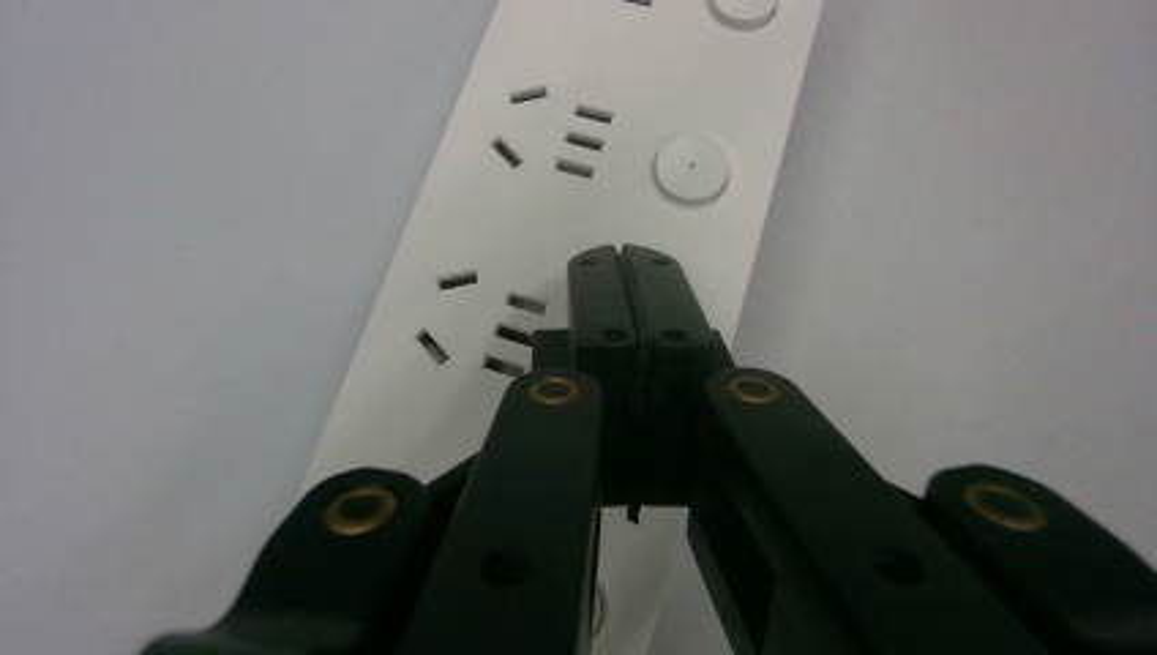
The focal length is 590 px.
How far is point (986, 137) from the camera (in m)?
0.15
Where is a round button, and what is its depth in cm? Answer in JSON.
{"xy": [691, 167], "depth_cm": 11.7}
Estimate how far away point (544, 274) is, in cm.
11.5
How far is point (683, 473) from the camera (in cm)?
8.4
